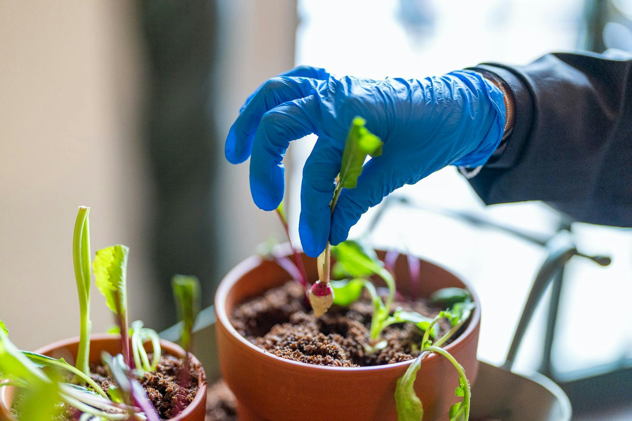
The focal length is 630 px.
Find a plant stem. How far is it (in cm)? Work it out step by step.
Pixel: (83, 286)
Edges: (81, 206), (84, 373)
Apparent size = sqrt((84 - 81)^2 + (373 - 206)^2) = 167 px
Real size: about 9.8 cm
Distance = focal length * real size / apparent size = 630 * 9.8 / 167 = 37.0 cm
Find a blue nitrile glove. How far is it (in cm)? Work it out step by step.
Pixel: (388, 115)
Edges: (227, 159), (504, 111)
Apparent size = sqrt((504 - 227)^2 + (159 - 111)^2) = 281 px
Real size: about 17.3 cm
Distance = focal length * real size / apparent size = 630 * 17.3 / 281 = 38.8 cm
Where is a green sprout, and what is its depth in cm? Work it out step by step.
Pixel: (345, 179)
Edges: (315, 313), (364, 120)
Apparent size = sqrt((364 - 315)^2 + (313 - 120)^2) = 199 px
Real size: about 10.3 cm
Distance = focal length * real size / apparent size = 630 * 10.3 / 199 = 32.6 cm
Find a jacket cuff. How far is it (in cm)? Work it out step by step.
Pixel: (519, 111)
Edges: (508, 67), (513, 165)
Apparent size = sqrt((513 - 508)^2 + (165 - 67)^2) = 98 px
Real size: about 7.1 cm
Distance = focal length * real size / apparent size = 630 * 7.1 / 98 = 45.6 cm
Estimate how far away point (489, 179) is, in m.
0.485
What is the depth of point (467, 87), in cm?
41.8
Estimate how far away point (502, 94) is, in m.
0.436
